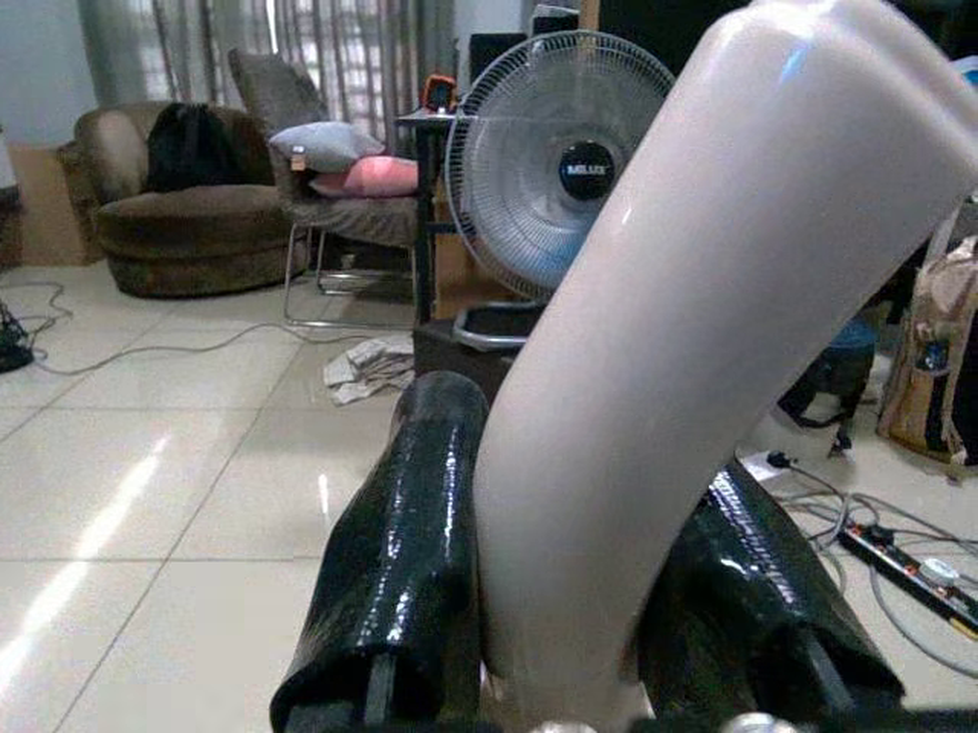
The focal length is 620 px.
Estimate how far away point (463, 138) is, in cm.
99.2
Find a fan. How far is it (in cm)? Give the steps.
Location: (558, 162)
Edge pixels: (475, 255), (602, 34)
Size in the image = sqrt((602 - 475)^2 + (255 - 34)^2) = 255 px
True size ≈ 39.2 cm
Depth = focal length * true size / size in the image = 620 * 39.2 / 255 = 95.3 cm
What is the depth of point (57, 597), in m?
0.905
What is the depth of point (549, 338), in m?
0.062
